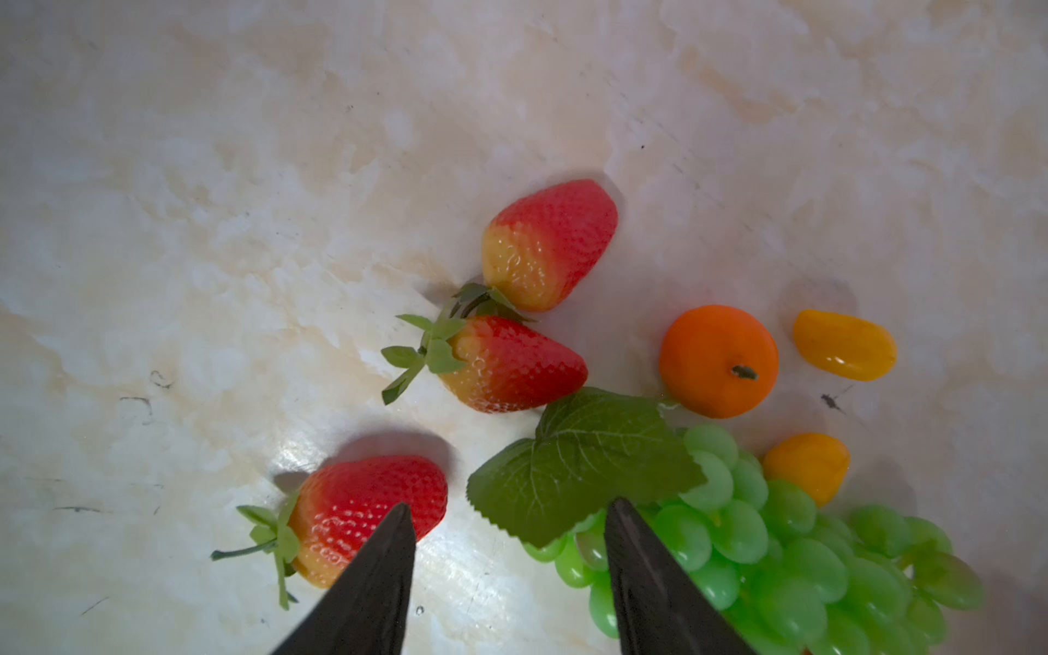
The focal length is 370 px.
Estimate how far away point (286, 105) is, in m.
0.15
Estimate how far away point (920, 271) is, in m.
0.17
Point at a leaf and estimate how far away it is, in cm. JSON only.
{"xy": [606, 451], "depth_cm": 11.0}
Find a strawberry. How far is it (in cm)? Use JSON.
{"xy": [547, 237], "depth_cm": 13.2}
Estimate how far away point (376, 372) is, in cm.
15.7
